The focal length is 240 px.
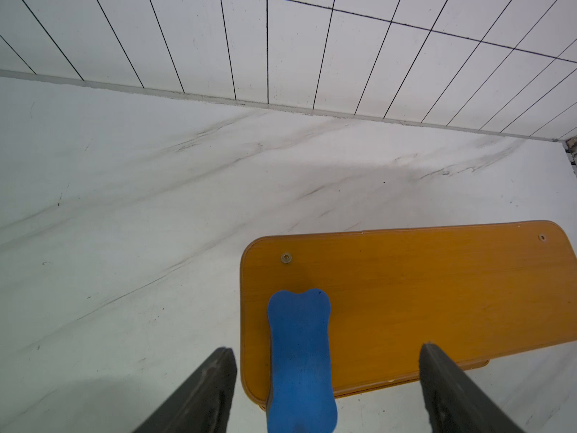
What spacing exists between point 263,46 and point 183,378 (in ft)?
1.214

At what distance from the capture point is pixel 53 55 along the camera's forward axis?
0.350 m

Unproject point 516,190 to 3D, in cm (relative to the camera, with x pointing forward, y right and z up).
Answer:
(38.1, 40.5, 4.3)

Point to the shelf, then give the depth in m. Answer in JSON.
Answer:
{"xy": [449, 292], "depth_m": 0.168}

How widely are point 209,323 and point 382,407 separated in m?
0.216

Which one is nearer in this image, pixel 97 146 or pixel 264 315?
pixel 264 315

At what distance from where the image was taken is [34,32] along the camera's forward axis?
1.072 ft

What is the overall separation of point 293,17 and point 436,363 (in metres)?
0.338

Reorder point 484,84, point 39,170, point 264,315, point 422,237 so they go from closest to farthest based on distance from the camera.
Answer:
point 264,315 → point 422,237 → point 39,170 → point 484,84

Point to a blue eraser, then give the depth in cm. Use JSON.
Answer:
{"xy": [300, 352], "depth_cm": 13.3}

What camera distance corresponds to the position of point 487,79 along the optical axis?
0.355 metres

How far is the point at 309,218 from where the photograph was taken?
0.335 m

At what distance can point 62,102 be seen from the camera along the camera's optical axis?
0.362m

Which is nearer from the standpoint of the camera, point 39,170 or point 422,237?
point 422,237

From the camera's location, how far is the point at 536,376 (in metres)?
0.284

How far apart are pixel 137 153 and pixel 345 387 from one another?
353 millimetres

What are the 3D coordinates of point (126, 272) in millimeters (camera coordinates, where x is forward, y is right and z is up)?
(298, -178, -59)

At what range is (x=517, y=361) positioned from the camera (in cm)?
29.0

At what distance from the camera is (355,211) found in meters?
0.343
